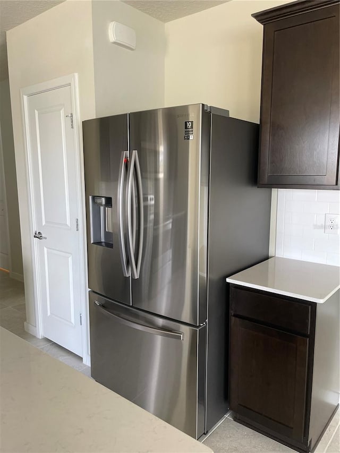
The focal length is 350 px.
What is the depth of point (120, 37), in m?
2.453
